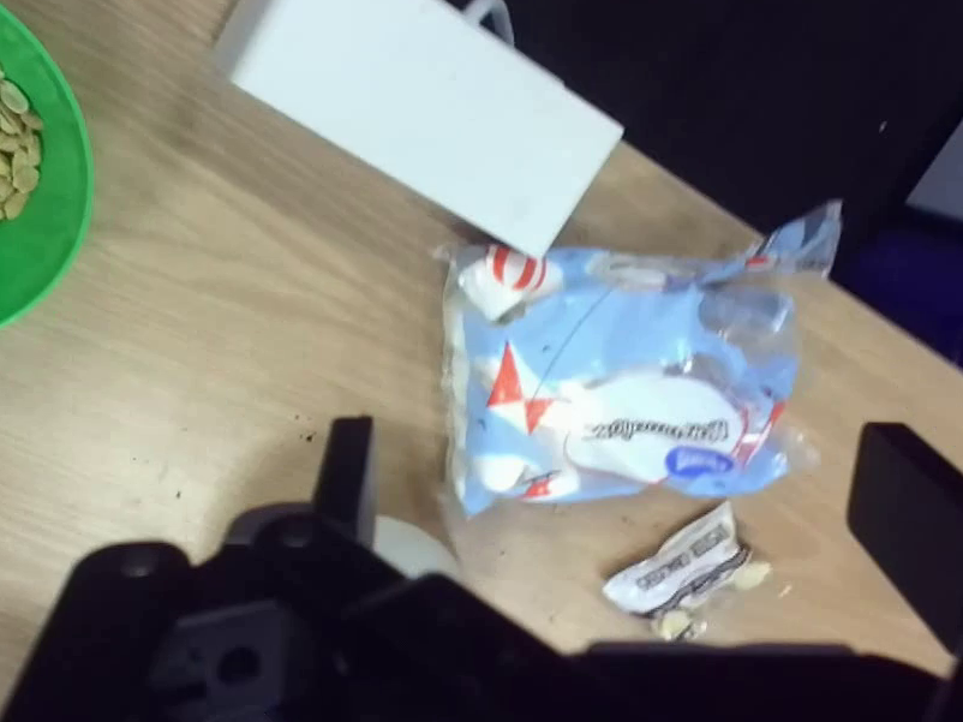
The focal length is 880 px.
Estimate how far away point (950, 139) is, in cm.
135.5
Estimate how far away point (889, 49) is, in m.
1.306
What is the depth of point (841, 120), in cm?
132.8
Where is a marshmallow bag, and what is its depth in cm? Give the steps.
Position in the image: (618, 353)
Opposite edges: (446, 373), (795, 348)
Apparent span = √((795 − 446)² + (373 − 348)²) = 350 px
True span ≈ 18.2 cm
Depth = focal length × true span ÷ apparent span = 880 × 18.2 ÷ 350 = 45.8 cm
